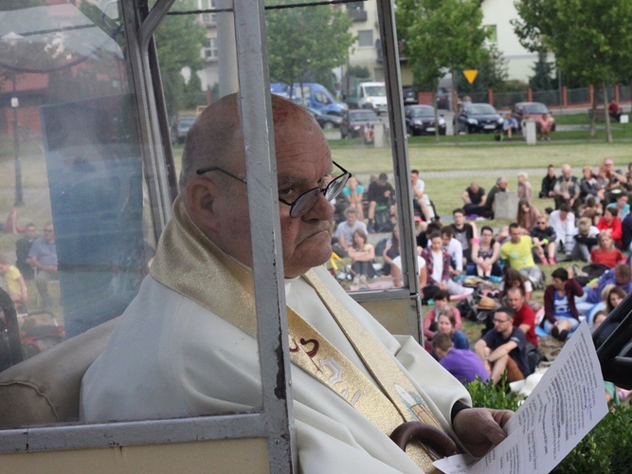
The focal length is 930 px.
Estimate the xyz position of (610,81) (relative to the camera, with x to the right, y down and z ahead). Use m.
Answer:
(10.10, -5.34, 32.01)

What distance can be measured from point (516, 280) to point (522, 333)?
1.06 meters

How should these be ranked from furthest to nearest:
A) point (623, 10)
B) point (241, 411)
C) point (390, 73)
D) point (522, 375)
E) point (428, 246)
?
point (623, 10) > point (428, 246) > point (522, 375) > point (390, 73) > point (241, 411)

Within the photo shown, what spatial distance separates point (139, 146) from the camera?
9.29ft

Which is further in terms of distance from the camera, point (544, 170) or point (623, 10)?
point (623, 10)

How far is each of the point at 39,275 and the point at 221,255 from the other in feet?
1.43

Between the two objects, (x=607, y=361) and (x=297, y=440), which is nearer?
(x=297, y=440)

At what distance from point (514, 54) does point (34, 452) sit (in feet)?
144

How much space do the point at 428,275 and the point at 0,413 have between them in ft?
32.0

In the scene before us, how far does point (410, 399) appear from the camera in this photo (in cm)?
244

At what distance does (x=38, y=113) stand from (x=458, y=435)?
4.47ft

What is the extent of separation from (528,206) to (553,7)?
63.5 feet

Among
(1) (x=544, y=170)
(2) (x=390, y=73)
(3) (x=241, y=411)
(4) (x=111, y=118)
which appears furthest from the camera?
(1) (x=544, y=170)

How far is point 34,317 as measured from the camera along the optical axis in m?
1.97

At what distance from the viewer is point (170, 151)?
2734mm

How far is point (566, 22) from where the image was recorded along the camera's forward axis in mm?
31073

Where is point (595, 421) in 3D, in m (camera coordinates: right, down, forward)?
(0.50, 0.33, 1.67)

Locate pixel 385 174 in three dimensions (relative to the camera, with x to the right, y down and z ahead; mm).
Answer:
(247, -221, 3335)

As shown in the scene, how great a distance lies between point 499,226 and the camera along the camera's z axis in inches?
640

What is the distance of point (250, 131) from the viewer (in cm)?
157

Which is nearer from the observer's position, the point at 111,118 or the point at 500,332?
the point at 111,118

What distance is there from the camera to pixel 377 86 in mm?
3296

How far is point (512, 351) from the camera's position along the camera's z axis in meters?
8.41
